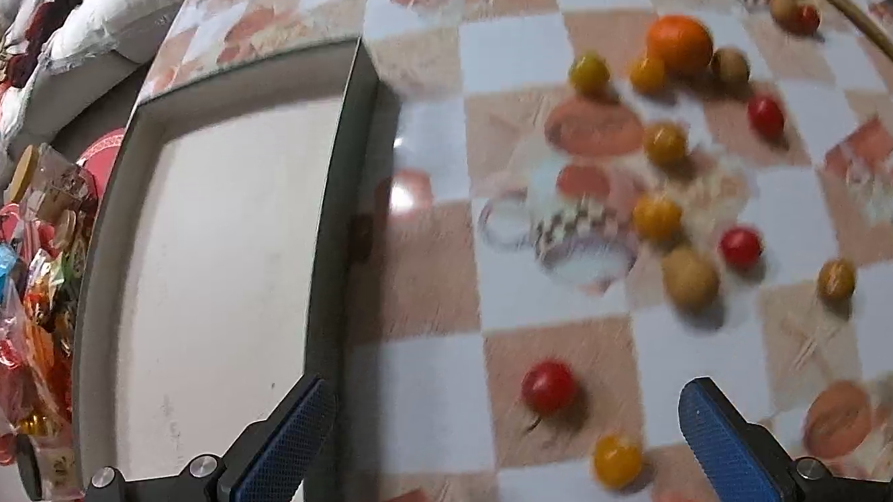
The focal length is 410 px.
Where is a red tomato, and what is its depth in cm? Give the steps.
Position in the image: (550, 386)
Edges: (523, 399), (573, 374)
Apparent size = √((573 − 523)² + (399 − 374)²) = 56 px
Real size ≈ 2.2 cm
Distance from the camera = focal length × real size ÷ apparent size = 410 × 2.2 ÷ 56 = 16.1 cm
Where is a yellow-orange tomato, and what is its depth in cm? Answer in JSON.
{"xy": [618, 456], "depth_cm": 14.6}
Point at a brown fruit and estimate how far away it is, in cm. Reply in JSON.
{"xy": [692, 280], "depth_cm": 15.6}
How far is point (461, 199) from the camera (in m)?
0.198
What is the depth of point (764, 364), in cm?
16.3
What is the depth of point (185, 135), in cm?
23.1
